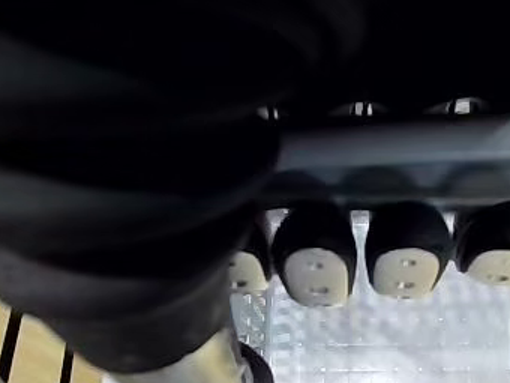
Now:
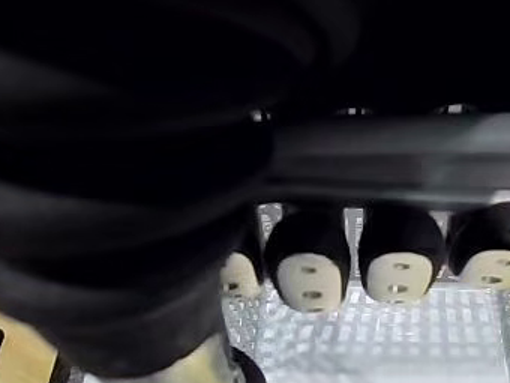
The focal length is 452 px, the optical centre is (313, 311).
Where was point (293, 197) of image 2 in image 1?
on the gripper
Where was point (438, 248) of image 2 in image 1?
on the gripper
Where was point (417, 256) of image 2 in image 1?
on the gripper
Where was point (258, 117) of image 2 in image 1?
on the gripper
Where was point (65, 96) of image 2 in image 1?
on the gripper
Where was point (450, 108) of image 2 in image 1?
on the gripper
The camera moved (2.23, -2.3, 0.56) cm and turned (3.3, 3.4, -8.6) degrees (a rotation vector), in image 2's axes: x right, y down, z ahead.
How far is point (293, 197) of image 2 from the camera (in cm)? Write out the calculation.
Same point in image 1: it moves with the camera, so can't triangulate
Depth by eye ≈ 8.3 cm
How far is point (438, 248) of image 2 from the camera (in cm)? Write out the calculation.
Same point in image 1: it moves with the camera, so can't triangulate
Depth by eye ≈ 8.4 cm
